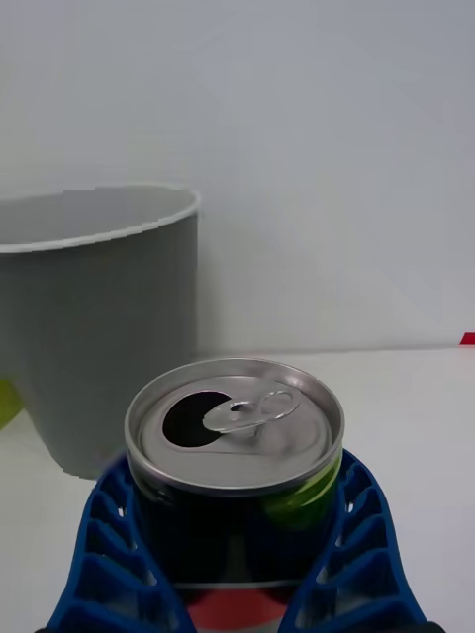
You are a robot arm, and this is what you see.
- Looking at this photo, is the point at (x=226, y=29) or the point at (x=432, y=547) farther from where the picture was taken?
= point at (x=226, y=29)
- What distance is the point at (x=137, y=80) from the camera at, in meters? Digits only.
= 0.369
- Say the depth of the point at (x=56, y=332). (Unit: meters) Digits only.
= 0.262
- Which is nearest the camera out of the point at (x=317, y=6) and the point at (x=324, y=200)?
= point at (x=317, y=6)
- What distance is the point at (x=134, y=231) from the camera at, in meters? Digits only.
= 0.244
